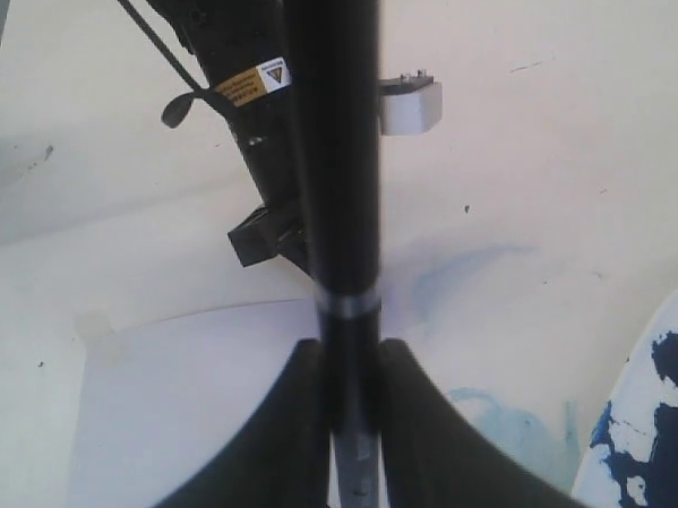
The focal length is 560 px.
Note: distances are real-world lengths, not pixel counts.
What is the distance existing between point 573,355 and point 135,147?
38.4cm

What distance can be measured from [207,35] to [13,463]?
0.274 meters

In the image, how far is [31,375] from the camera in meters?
0.370

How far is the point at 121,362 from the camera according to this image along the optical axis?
0.368 metres

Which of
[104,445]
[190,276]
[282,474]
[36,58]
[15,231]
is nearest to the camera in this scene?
[282,474]

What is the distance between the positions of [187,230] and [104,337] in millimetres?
97

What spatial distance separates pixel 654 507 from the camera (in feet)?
0.930

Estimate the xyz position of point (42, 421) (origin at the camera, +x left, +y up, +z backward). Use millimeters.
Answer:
(182, -103, -351)

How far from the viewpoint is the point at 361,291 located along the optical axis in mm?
83

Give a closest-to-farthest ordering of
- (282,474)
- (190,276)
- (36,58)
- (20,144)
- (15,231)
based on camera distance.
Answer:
(282,474) < (190,276) < (15,231) < (20,144) < (36,58)

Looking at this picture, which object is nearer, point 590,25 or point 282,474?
point 282,474

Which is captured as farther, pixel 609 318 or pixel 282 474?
pixel 609 318

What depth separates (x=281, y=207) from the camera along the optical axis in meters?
0.300

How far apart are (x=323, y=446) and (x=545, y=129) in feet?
1.336

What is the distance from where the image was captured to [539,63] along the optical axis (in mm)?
493

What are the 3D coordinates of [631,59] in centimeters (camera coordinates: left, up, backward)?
(-25.4, 17.0, -48.3)

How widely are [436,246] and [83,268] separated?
0.259 meters

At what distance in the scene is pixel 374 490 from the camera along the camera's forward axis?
12.4 cm

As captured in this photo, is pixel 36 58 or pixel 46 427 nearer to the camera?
pixel 46 427

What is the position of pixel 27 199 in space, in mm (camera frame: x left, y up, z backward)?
(256, 45, -463)

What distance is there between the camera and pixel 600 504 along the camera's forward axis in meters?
0.285

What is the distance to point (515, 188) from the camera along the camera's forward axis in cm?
41.6

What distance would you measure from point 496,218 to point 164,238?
0.247 metres
